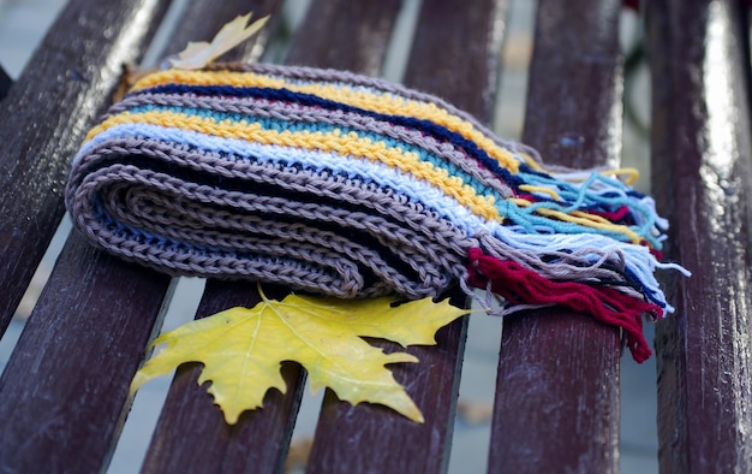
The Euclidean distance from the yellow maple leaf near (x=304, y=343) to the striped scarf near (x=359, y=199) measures 80 millimeters.
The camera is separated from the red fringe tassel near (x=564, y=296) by 700 millimeters.
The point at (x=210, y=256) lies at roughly 725 millimeters from the camera.
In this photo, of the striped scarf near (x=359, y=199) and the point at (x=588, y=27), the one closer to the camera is the striped scarf near (x=359, y=199).
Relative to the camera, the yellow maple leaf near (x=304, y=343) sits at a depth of 693 millimeters.
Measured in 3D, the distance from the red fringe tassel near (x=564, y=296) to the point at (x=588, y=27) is 310 millimeters.
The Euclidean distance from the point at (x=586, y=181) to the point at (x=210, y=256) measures 215 millimeters.
